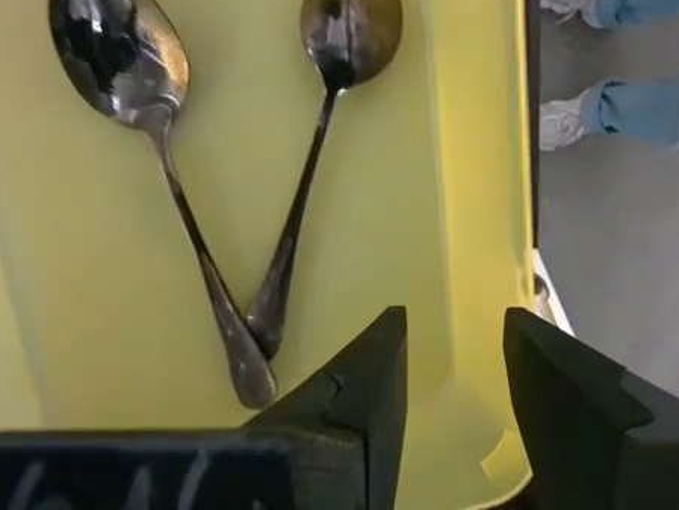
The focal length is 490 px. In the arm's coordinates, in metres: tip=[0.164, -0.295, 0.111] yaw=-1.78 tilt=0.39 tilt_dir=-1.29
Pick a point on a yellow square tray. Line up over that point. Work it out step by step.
Yellow square tray: pixel (71, 338)
Going straight down, the gripper lands at: (349, 245)
Offset right in the picture: about -0.109 m
Offset up in the picture: about -0.030 m
Picture right, in the arm's axes = (cos(yaw), sin(yaw)) = (cos(-1.78), sin(-1.78)) = (-0.208, -0.978)
Picture up, in the arm's axes = (-sin(yaw), cos(yaw)) = (0.978, -0.208)
Move = offset right * picture right + offset up * picture up = -0.109 * (-0.208, -0.978) + (-0.030) * (0.978, -0.208) = (-0.007, 0.113) m
Goal = tip + move = (0.164, -0.295) + (-0.007, 0.113) = (0.157, -0.182) m
Length of the move = sqrt((-0.007)^2 + 0.113^2) = 0.113 m
Lined up before moving (within 0.02 m)? 0.113 >= 0.02, so no
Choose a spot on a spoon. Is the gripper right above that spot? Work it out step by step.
Spoon: pixel (115, 38)
Going straight down, the gripper lands at: (349, 245)
Offset right in the picture: about -0.081 m
Offset up in the picture: about 0.078 m
Picture right, in the arm's axes = (cos(yaw), sin(yaw)) = (cos(-1.78), sin(-1.78)) = (-0.208, -0.978)
Picture up, in the arm's axes = (-sin(yaw), cos(yaw)) = (0.978, -0.208)
Move = offset right * picture right + offset up * picture up = -0.081 * (-0.208, -0.978) + 0.078 * (0.978, -0.208) = (0.093, 0.063) m
Goal = tip + move = (0.164, -0.295) + (0.093, 0.063) = (0.257, -0.232) m
Length of the move = sqrt(0.093^2 + 0.063^2) = 0.112 m
Lined up (within 0.02 m)? 0.112 >= 0.02, so no
